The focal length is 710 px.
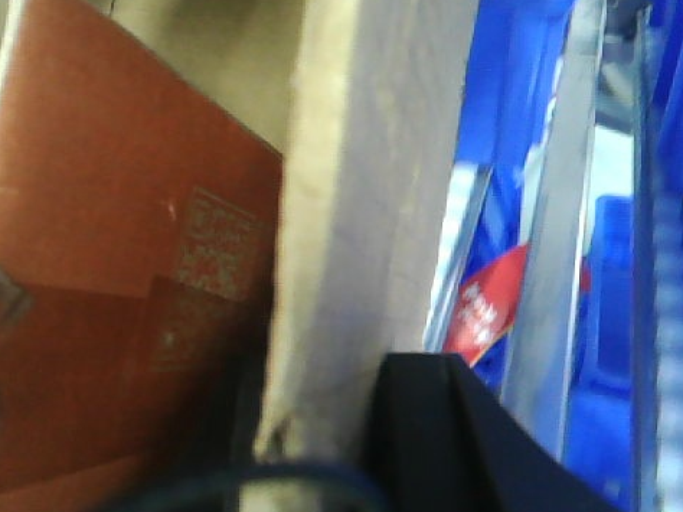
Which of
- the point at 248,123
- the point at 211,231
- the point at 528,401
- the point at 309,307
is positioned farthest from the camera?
the point at 528,401

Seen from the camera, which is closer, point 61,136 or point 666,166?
point 61,136

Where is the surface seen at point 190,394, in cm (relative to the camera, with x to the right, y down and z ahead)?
(-3.9, 3.6, 18.8)

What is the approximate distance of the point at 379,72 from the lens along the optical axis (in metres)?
0.092

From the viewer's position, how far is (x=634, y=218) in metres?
0.573

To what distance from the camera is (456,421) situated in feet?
0.309

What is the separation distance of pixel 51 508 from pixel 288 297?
9.2 centimetres

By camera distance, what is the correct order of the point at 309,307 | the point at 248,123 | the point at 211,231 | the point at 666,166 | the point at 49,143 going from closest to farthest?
the point at 309,307 → the point at 49,143 → the point at 211,231 → the point at 248,123 → the point at 666,166

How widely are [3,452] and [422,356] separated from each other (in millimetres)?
73

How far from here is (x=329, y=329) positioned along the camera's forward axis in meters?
0.082

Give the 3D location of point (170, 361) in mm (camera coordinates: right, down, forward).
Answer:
(-41, 25, 174)

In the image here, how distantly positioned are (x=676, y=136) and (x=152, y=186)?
533 mm

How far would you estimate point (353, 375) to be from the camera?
0.308 ft

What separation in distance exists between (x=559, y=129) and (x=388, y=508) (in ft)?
1.742

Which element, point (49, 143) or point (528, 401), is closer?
point (49, 143)

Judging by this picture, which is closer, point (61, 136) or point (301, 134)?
point (301, 134)

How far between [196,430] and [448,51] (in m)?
0.105

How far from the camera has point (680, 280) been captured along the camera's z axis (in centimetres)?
53.1

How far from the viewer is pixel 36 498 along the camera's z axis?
0.444 feet

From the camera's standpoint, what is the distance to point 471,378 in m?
0.105

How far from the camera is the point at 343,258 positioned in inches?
3.39

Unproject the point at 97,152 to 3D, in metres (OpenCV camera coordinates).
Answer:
(-0.045, -0.019, 0.131)
